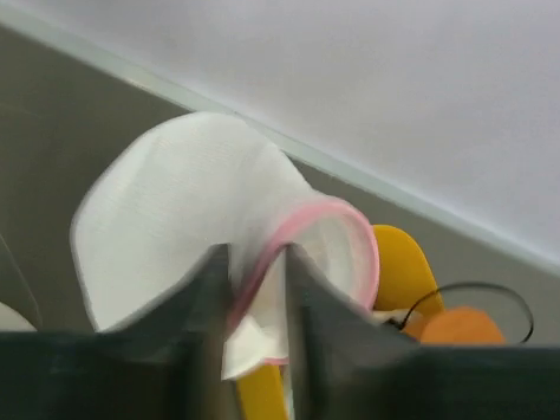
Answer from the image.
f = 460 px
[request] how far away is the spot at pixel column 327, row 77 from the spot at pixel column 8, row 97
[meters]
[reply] 0.324
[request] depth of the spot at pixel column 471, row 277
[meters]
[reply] 0.711
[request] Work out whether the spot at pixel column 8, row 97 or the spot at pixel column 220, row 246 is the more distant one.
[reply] spot at pixel column 8, row 97
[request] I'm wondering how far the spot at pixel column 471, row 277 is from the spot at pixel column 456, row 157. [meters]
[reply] 0.211
